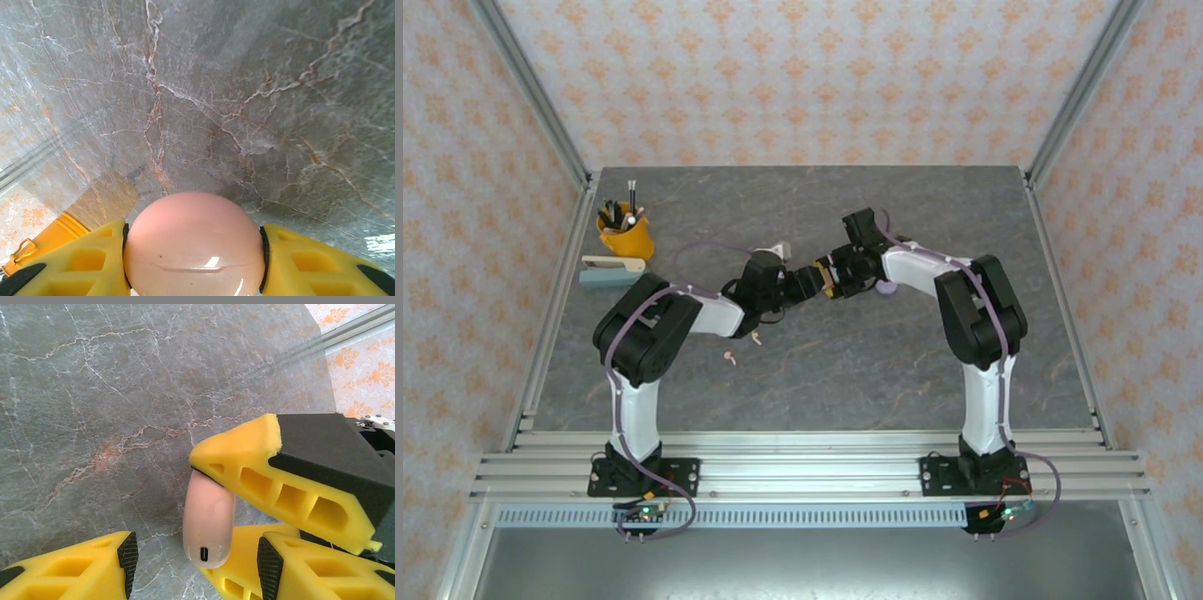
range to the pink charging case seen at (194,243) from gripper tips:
0.8 inches.
